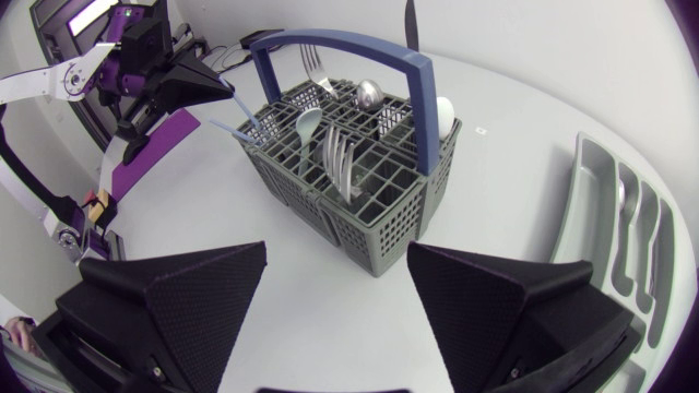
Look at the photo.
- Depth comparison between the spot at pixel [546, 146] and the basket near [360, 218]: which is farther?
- the spot at pixel [546, 146]
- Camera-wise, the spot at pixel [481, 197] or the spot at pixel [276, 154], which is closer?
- the spot at pixel [276, 154]
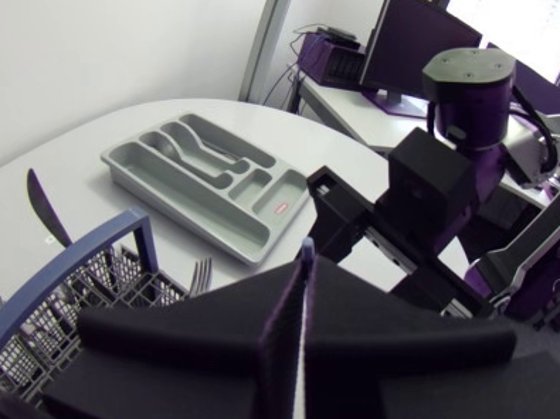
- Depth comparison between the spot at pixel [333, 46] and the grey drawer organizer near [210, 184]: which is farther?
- the spot at pixel [333, 46]
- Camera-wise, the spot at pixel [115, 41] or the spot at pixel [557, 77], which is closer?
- the spot at pixel [115, 41]
